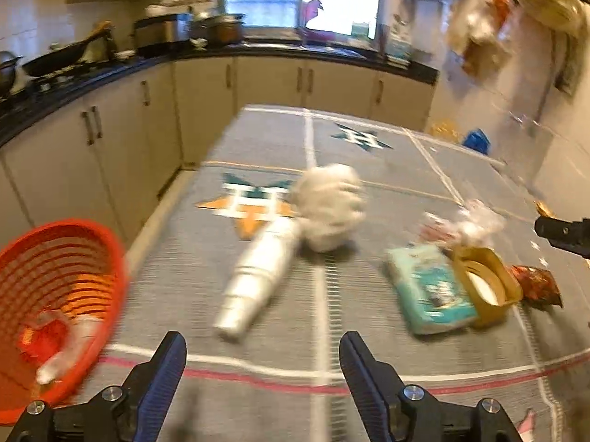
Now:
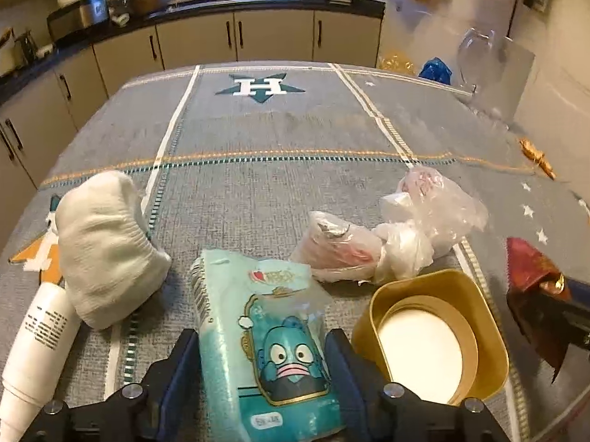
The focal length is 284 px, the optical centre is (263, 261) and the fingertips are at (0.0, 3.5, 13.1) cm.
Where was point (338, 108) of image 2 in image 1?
[416, 165]
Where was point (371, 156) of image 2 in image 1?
[439, 198]
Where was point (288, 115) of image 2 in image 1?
[388, 163]
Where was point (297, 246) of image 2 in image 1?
[414, 230]
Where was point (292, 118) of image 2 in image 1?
[390, 166]
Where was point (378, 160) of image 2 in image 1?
[443, 201]
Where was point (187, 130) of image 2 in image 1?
[324, 158]
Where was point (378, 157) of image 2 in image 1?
[443, 199]
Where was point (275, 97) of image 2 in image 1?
[375, 149]
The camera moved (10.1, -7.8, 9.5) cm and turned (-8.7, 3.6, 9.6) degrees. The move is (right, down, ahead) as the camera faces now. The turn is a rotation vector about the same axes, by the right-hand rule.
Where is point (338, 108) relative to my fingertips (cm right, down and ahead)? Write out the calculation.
Match in image 1: (416, 165)
Lens distortion: too large to triangulate
Depth by eye ~ 26.3 cm
Right of the camera ~ 7.9 cm
Down from the camera ~ -16.3 cm
Offset = (right, down, depth) - fingertips = (7.9, -16.3, 26.3) - (0.0, 3.5, 13.1) = (7.9, -19.8, 13.2) cm
Between the fingers? no
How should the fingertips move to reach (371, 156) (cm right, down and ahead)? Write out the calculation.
Match in image 1: (439, 198)
Lens distortion: too large to triangulate
Depth by eye ~ 21.1 cm
Right of the camera ~ 9.0 cm
Down from the camera ~ -8.8 cm
Offset = (right, down, depth) - fingertips = (9.0, -8.8, 21.1) - (0.0, 3.5, 13.1) = (9.0, -12.3, 8.0) cm
Between the fingers? no
